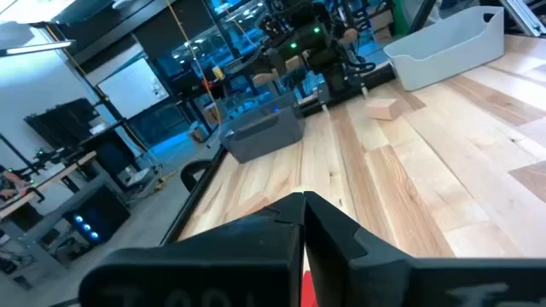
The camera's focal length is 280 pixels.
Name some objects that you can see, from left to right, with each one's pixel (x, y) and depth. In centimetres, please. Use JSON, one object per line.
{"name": "black monitor", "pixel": [67, 124], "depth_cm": 372.6}
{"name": "black computer tower", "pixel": [101, 214], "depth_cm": 319.0}
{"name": "whiteboard", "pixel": [136, 88], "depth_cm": 443.7}
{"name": "gray plastic bin", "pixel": [277, 124], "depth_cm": 62.6}
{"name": "wooden block", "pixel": [376, 108], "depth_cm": 52.9}
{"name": "white plastic basket", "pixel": [473, 37], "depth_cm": 59.3}

